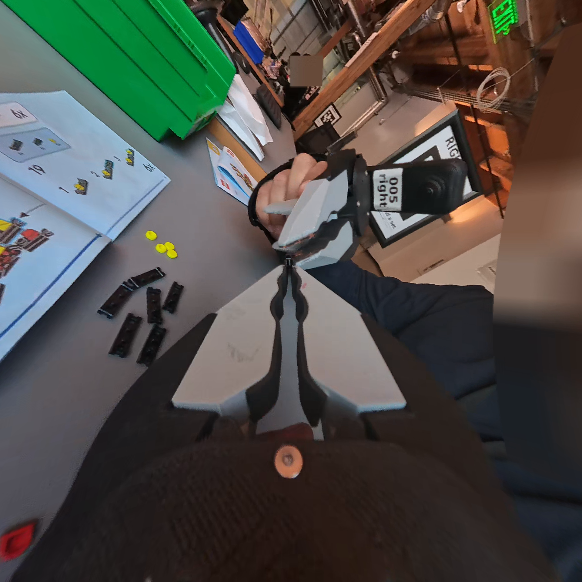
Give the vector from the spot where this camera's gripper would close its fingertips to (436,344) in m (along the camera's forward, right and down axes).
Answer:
(0.232, 0.229, 0.100)

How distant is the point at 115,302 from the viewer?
153mm

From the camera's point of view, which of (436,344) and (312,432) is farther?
(436,344)

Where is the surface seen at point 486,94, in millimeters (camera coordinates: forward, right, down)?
(3560, 2849, -2871)

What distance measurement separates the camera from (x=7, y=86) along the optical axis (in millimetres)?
178

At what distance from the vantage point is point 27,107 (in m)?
0.179

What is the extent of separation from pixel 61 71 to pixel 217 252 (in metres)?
0.218

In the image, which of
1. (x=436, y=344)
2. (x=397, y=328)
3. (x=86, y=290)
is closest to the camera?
(x=86, y=290)

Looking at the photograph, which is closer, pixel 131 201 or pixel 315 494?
pixel 315 494

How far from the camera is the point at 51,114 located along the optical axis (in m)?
0.194

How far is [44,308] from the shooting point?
11.5 centimetres

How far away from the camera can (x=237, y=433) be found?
5.8 cm

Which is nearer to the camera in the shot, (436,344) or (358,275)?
(436,344)

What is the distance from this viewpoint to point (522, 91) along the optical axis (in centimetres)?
299.9

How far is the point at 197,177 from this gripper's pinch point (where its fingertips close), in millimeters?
255

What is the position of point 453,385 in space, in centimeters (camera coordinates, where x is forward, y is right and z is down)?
(33.6, 22.3, 13.0)

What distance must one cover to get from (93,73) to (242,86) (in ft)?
1.065

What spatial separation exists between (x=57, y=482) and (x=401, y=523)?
0.443 feet

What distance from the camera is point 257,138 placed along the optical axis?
1.573 feet

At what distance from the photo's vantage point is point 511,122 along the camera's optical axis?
3303 millimetres

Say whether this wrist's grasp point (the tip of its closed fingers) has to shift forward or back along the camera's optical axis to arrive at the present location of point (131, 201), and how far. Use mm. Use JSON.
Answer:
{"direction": "forward", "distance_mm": 55}

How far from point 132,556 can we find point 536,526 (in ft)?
1.144

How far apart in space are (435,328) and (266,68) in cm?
293.7

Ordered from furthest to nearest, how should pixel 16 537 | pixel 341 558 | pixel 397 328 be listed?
1. pixel 397 328
2. pixel 16 537
3. pixel 341 558

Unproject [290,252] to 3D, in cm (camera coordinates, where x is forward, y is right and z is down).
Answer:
(18.2, 0.0, -2.9)

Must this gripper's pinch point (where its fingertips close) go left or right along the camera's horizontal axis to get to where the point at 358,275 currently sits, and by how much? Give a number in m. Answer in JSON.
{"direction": "right", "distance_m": 0.140}
